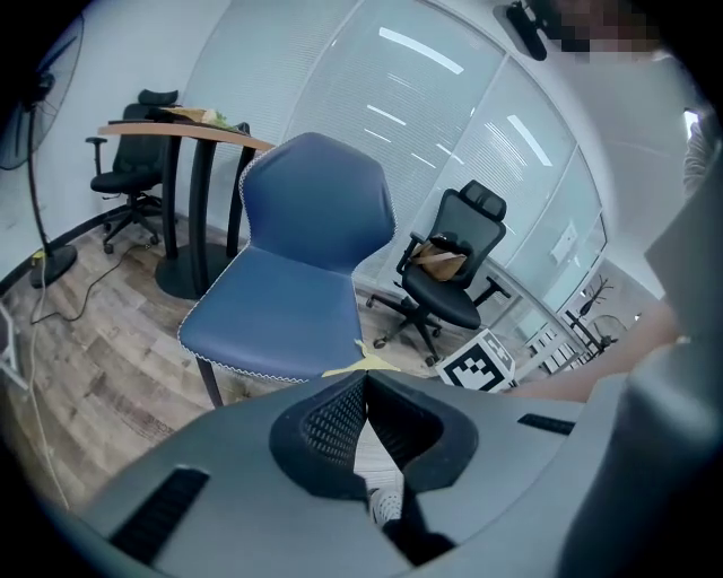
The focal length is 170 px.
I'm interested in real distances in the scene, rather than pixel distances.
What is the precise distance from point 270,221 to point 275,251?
0.314ft

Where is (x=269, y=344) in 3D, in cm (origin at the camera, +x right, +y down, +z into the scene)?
(-17.4, 10.7, 28.7)

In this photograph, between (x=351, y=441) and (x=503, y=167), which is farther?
(x=503, y=167)

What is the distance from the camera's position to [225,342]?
24.5 cm

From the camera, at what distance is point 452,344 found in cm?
134.1

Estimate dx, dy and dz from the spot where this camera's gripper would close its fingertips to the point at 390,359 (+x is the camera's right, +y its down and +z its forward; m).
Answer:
(0.154, 0.370, 0.842)

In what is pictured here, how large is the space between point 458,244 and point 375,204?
794mm

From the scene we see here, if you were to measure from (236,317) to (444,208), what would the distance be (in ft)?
4.12

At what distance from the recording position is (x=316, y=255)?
1.750 ft

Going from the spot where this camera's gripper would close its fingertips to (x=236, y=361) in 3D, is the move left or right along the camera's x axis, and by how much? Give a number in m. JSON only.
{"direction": "left", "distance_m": 0.218}

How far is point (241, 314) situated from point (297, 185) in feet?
1.19

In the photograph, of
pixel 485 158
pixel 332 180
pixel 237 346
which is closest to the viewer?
pixel 237 346

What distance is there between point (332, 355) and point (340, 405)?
27.5 cm

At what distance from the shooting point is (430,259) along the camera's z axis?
944 mm

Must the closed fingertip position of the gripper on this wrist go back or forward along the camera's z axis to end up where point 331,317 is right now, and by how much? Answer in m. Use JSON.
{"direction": "forward", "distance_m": 0.310}

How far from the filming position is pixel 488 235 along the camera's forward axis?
101.2cm

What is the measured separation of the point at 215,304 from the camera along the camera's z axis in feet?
0.95

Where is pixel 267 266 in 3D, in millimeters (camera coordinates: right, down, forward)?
(-276, -60, 453)

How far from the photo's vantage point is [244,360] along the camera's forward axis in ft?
0.79

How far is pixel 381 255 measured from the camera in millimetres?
1353

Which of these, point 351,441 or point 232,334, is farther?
point 232,334

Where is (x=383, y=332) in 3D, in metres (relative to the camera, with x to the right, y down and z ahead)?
(0.137, 0.298, 1.106)

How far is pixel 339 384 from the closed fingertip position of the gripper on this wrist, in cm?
3.4

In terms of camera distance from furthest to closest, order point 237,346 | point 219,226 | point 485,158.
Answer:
point 219,226
point 485,158
point 237,346

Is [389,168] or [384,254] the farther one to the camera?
[384,254]

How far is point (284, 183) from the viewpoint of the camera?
39.9cm

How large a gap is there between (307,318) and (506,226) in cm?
170.8
